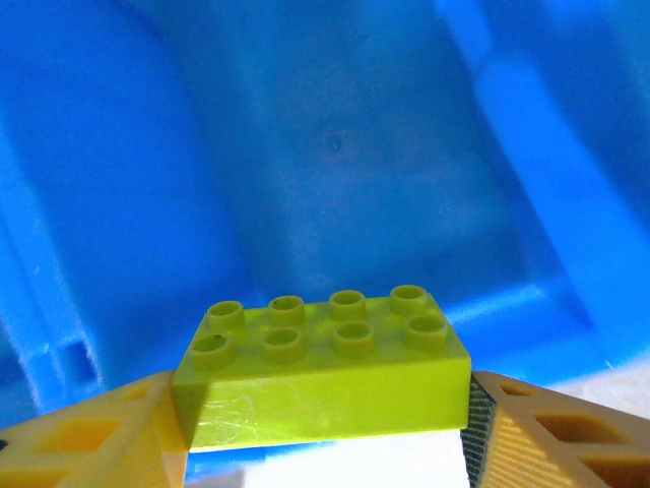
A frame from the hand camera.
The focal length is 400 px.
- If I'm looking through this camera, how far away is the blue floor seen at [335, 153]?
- 7.6 inches
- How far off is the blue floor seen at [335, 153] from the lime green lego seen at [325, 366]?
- 5.0 inches
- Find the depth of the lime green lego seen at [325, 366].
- 3.4 inches
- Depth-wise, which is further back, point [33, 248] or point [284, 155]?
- point [284, 155]
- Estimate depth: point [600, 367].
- 5.1 inches
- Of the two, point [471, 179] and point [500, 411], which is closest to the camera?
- point [500, 411]
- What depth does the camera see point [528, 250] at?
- 6.9 inches
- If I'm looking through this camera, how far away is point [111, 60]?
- 6.1 inches
